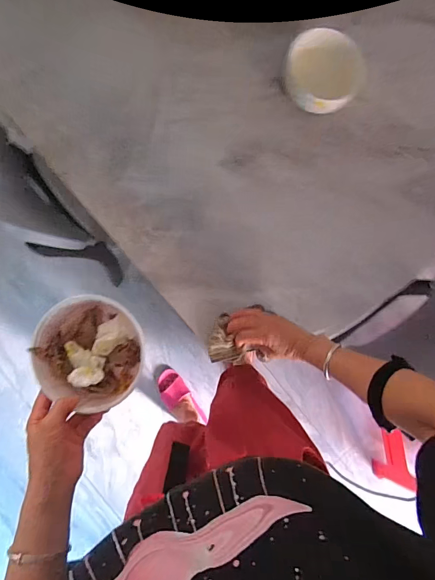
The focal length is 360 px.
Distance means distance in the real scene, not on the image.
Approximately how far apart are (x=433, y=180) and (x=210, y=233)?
1.440ft

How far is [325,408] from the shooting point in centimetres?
136.4

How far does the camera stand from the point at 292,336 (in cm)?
55.3

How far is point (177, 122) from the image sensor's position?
64.2 centimetres

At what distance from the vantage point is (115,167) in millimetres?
619

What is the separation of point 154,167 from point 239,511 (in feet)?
1.78

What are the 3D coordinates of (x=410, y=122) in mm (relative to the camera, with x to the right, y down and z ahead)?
(370, -322, 691)

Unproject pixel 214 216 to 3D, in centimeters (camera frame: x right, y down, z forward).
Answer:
(-0.6, -13.1, 64.1)

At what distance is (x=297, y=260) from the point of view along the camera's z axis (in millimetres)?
651

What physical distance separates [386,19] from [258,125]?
0.34m

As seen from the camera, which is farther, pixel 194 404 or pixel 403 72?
pixel 194 404

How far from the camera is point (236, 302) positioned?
0.64 metres

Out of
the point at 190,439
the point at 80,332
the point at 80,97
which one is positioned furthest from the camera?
the point at 190,439

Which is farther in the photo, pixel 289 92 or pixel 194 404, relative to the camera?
pixel 194 404

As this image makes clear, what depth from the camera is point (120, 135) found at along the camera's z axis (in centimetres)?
62.5

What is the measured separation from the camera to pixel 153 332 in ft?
4.37

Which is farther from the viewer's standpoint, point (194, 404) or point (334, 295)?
point (194, 404)

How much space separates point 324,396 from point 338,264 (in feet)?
2.83

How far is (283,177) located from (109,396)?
1.534 ft

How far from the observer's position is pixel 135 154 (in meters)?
0.63

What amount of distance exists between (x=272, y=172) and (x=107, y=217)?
30.4cm

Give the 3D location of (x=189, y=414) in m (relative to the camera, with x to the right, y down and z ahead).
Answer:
(-0.095, 0.429, 1.243)

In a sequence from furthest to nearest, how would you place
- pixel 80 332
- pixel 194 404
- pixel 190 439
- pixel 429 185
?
pixel 194 404 → pixel 190 439 → pixel 429 185 → pixel 80 332
